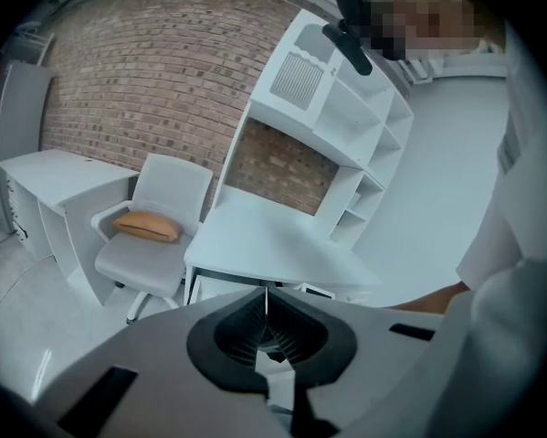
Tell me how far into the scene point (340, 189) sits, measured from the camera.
approx. 33.4 inches
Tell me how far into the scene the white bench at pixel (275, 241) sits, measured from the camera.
approx. 22.7 inches
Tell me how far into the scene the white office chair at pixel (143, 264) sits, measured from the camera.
approx. 18.6 inches
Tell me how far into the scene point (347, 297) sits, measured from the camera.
approx. 22.3 inches
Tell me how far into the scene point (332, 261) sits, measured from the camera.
approx. 25.7 inches
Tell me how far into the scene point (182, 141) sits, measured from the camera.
approx. 26.5 inches
